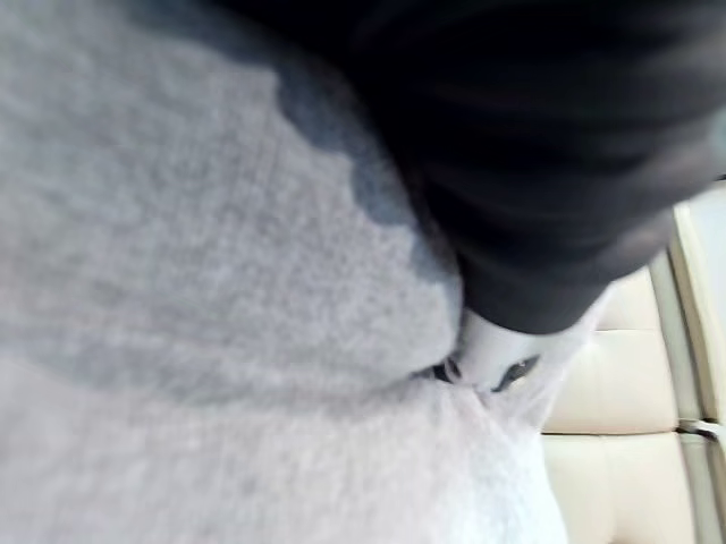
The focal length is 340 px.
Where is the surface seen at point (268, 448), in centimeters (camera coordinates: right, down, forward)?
(-1.8, 2.9, 6.0)

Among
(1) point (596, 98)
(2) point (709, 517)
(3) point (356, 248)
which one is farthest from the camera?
(2) point (709, 517)

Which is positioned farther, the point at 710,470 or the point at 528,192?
the point at 710,470

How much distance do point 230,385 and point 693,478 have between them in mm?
992

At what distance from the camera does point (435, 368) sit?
8.7 cm

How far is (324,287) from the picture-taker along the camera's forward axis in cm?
6.0

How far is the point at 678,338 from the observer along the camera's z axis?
724 millimetres

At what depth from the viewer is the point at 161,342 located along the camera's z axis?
0.180 feet

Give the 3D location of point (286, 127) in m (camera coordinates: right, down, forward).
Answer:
(-0.013, -0.024, 0.053)

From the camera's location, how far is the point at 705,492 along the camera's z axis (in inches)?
26.18

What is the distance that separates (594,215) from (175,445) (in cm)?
7.4

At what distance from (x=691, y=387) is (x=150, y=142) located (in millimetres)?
981

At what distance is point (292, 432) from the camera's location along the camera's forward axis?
2.49 inches

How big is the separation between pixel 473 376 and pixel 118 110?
0.089 meters

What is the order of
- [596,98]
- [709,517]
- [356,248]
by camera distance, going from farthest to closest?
[709,517] > [356,248] > [596,98]

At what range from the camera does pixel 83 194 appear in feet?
0.153

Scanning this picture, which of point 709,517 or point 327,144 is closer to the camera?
point 327,144

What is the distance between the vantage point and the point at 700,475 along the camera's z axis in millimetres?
674

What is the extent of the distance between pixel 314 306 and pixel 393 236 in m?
0.020

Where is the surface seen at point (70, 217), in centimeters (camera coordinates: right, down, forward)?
(-4.1, -0.9, 4.7)

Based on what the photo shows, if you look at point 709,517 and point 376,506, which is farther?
point 709,517

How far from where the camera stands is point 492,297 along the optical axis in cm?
7.4

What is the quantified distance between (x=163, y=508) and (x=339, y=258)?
0.045 meters
